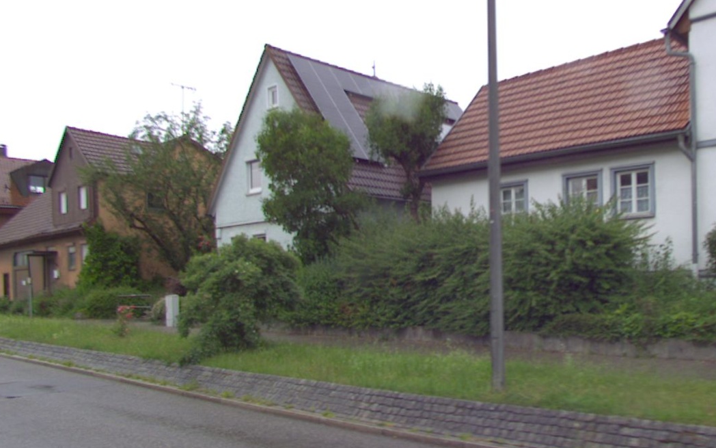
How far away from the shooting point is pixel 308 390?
8655 millimetres

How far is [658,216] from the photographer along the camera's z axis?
42.4ft

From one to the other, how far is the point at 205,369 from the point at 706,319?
766 centimetres

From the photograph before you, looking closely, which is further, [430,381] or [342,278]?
[342,278]

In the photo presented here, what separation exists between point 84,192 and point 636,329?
3014cm

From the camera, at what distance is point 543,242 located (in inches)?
461

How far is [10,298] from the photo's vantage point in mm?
41735

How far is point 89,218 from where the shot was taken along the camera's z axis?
33.9 m

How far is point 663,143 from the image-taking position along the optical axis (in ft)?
41.7

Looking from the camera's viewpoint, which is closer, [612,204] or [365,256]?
[612,204]

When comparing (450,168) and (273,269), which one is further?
(450,168)

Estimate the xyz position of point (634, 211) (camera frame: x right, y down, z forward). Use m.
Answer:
(5.66, -0.29, 13.44)

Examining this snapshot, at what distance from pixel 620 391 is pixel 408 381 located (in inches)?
107

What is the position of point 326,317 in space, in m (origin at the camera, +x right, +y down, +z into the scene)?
(-0.69, 2.07, 15.79)

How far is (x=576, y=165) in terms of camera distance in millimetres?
14472

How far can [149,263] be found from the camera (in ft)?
115

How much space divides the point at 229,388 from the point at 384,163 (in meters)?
10.4

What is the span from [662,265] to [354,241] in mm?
9157

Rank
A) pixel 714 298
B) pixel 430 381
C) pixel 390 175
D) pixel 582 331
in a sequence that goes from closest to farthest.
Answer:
1. pixel 430 381
2. pixel 714 298
3. pixel 582 331
4. pixel 390 175

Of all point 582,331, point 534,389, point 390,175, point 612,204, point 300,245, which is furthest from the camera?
point 390,175

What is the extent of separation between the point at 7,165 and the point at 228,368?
1973 inches

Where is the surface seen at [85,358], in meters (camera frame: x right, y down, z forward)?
(-5.38, 2.67, 14.52)

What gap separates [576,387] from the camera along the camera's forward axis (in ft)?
22.6
